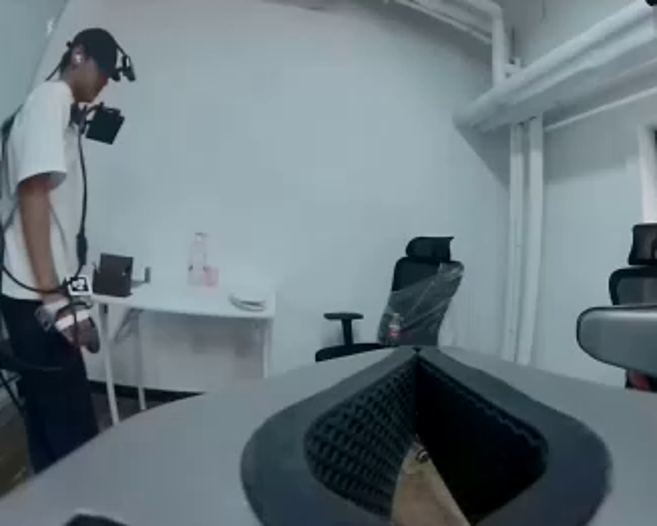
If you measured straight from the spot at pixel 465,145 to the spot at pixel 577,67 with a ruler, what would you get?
I'd say 1.04 metres.
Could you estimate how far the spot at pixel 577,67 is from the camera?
Roughly 0.95 metres from the viewpoint.
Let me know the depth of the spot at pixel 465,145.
The camera is 1.97 metres from the spot at pixel 465,145.
